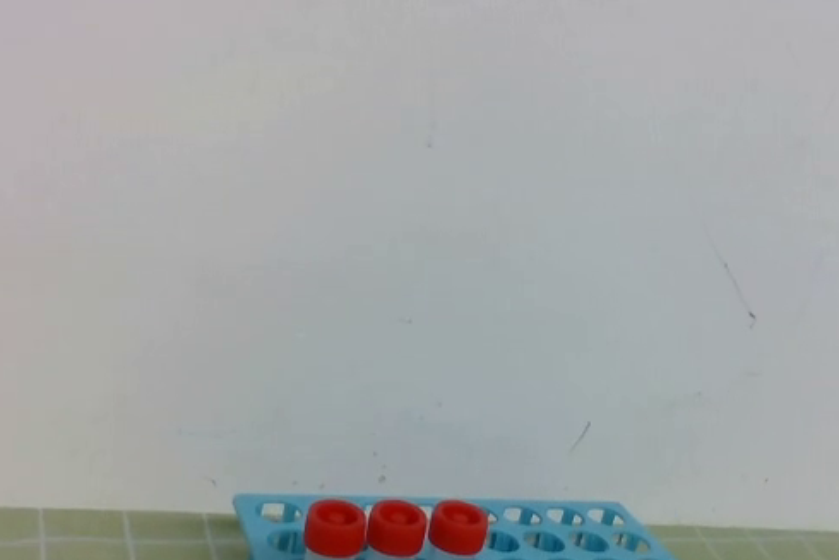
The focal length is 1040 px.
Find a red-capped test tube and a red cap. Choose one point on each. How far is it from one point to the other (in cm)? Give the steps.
Red-capped test tube: at (396, 523), depth ≈ 53.6 cm
Red cap: at (336, 523), depth ≈ 52.2 cm
Offset in the image plane ≈ 2.9 cm
Depth offset = 53.6 − 52.2 = 1.4 cm
Straight-line distance = √(offset in the image plane² + depth offset²) = √(2.9² + 1.4²) = 3.2 cm
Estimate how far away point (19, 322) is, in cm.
63.0
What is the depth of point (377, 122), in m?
0.648
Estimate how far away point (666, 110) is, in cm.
71.1
